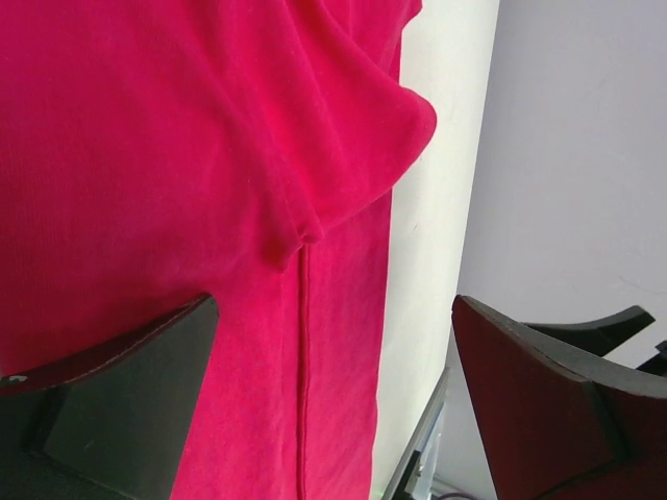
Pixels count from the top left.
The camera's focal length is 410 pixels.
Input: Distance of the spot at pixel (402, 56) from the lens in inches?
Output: 11.4
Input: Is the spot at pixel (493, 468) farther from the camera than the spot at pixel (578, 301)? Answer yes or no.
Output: No.
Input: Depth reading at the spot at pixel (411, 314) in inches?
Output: 17.9
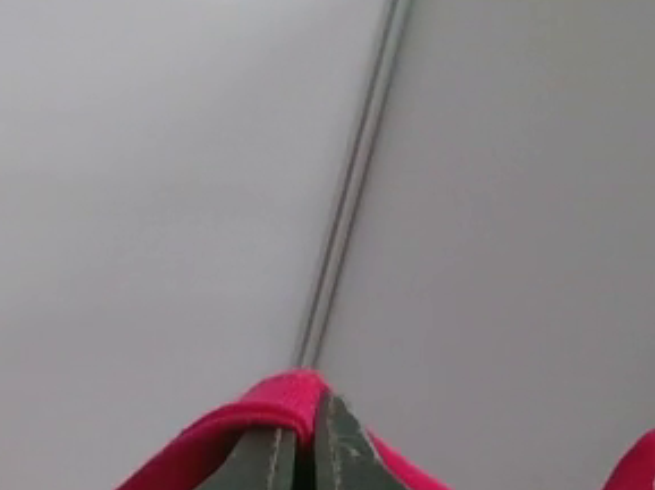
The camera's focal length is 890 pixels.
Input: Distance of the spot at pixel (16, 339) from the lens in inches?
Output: 35.1
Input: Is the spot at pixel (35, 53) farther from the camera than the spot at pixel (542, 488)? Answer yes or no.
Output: No.
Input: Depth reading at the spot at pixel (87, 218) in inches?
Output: 35.5
